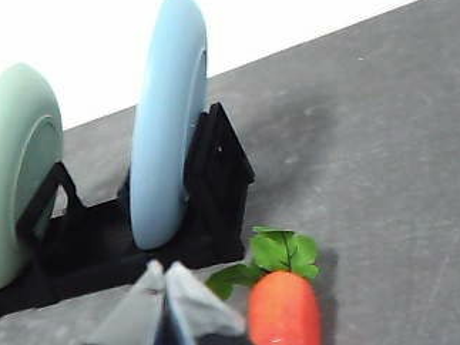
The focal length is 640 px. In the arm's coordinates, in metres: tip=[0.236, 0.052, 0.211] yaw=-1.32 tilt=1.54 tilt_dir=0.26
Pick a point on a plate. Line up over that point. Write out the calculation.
Plate: pixel (17, 134)
Spot straight below the gripper: below the picture
Offset right in the picture ≈ -0.135 m
Offset up in the picture ≈ 0.330 m
Picture right, in the arm's axes = (cos(yaw), sin(yaw)) = (cos(-1.32), sin(-1.32)) = (0.248, -0.969)
Picture up, in the arm's axes = (-sin(yaw), cos(yaw)) = (0.969, 0.248)
Move = offset right × picture right + offset up × picture up = -0.135 × (0.248, -0.969) + 0.330 × (0.969, 0.248) = (0.286, 0.213) m
New position = tip + move = (0.236, 0.052) + (0.286, 0.213) = (0.522, 0.265) m
Length of the move = √(0.286² + 0.213²) = 0.357 m
Already lined up (within 0.02 m)? 0.357 ≥ 0.02, so no
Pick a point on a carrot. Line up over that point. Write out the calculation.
Carrot: pixel (284, 311)
Spot straight below the gripper: below the picture
Offset right in the picture ≈ 0.007 m
Offset up in the picture ≈ 0.184 m
Picture right, in the arm's axes = (cos(yaw), sin(yaw)) = (cos(-1.32), sin(-1.32)) = (0.248, -0.969)
Picture up, in the arm's axes = (-sin(yaw), cos(yaw)) = (0.969, 0.248)
Move = offset right × picture right + offset up × picture up = 0.007 × (0.248, -0.969) + 0.184 × (0.969, 0.248) = (0.180, 0.039) m
New position = tip + move = (0.236, 0.052) + (0.180, 0.039) = (0.416, 0.091) m
Length of the move = √(0.180² + 0.039²) = 0.184 m
Already lined up (within 0.02 m)? 0.184 ≥ 0.02, so no
